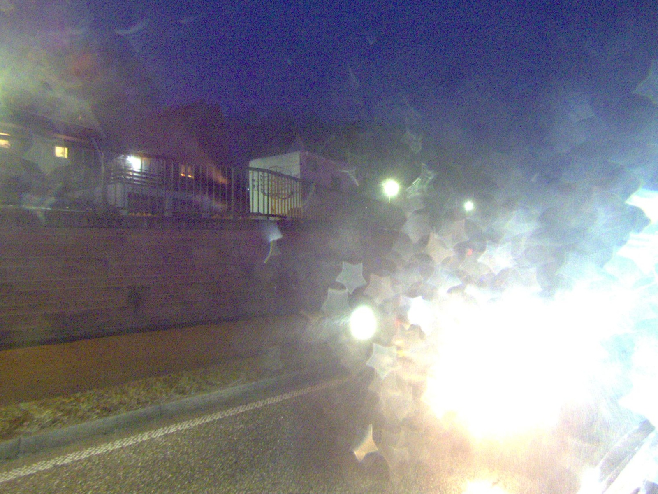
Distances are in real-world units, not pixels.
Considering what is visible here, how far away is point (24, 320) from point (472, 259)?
610 centimetres

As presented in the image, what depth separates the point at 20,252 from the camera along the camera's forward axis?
5.23 metres

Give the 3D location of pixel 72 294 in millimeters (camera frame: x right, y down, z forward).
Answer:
(-3693, 653, 5649)

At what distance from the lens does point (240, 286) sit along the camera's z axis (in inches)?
297

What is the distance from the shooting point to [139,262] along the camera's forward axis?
20.6ft

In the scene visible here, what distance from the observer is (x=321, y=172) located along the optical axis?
48.7 feet

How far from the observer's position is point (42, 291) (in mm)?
5382

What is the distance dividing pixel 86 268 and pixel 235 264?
249cm

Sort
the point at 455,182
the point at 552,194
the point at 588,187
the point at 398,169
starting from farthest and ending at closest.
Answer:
the point at 398,169 > the point at 455,182 > the point at 552,194 > the point at 588,187

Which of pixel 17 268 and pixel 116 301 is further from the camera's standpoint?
pixel 116 301

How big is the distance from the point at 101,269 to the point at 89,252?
0.30 metres

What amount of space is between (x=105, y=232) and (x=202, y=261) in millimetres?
1646

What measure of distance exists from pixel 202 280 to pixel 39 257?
96.8 inches

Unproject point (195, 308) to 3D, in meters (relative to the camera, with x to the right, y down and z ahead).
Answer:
(-2.31, 1.03, 6.89)

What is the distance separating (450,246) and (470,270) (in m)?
0.71

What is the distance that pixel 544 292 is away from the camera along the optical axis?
368 centimetres

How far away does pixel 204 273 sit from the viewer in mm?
7052

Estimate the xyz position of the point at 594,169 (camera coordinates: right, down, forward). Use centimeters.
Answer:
(1556, -437, 2512)

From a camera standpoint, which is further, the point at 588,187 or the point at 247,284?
the point at 588,187

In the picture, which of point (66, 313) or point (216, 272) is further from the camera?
point (216, 272)

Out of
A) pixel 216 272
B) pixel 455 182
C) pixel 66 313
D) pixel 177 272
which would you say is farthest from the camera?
pixel 455 182

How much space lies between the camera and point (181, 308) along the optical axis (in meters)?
6.76

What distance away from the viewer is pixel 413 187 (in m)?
67.6
